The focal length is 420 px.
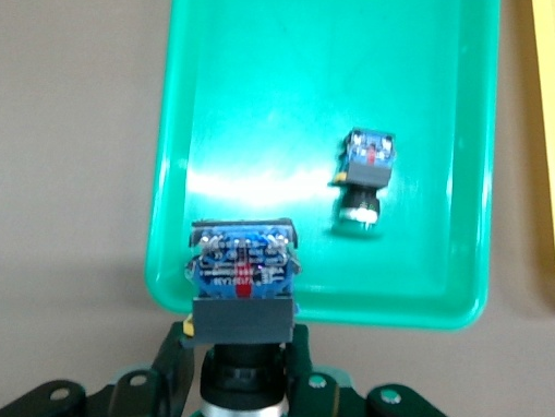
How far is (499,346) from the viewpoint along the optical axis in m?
0.342

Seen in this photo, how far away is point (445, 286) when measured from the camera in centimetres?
33.8

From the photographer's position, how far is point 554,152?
1.053ft

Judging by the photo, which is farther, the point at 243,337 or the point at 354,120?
the point at 354,120

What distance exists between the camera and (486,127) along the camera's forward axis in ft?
1.059

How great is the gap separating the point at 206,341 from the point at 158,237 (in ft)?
0.611

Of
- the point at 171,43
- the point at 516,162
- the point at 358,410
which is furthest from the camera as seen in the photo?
the point at 516,162

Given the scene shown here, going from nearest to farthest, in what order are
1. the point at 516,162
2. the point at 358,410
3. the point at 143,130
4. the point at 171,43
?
1. the point at 358,410
2. the point at 171,43
3. the point at 143,130
4. the point at 516,162

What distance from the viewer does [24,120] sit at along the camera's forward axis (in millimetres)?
319

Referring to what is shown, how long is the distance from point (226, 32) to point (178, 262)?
0.610 ft

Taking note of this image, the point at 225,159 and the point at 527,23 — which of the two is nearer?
the point at 225,159

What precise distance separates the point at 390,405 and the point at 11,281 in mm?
310

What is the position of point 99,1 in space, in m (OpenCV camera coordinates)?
(-0.142, -0.165, 0.327)

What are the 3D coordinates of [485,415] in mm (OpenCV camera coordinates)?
(164, 163, 339)

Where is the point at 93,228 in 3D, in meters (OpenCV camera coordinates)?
(-0.141, 0.015, 0.320)

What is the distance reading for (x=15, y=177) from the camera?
317 mm

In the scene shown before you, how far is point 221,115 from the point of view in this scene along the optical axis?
33.0 centimetres

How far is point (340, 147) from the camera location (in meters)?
0.337

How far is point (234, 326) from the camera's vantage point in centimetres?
12.7

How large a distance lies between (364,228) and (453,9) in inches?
7.93

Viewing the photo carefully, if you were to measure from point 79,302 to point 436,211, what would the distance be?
0.288m

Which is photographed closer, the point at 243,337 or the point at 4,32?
the point at 243,337

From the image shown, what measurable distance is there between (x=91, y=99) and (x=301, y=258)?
206 millimetres
